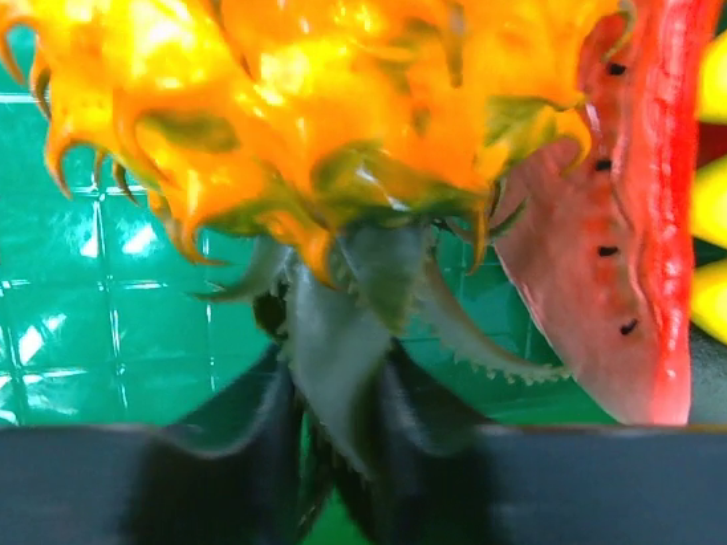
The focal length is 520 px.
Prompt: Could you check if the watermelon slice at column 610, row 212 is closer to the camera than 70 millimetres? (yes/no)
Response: no

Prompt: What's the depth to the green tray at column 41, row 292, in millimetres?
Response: 143

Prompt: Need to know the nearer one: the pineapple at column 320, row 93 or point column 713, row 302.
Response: pineapple at column 320, row 93

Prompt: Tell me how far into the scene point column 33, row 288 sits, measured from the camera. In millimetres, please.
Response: 142

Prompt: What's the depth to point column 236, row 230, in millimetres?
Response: 85

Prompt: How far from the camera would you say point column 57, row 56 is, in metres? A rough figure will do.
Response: 0.07

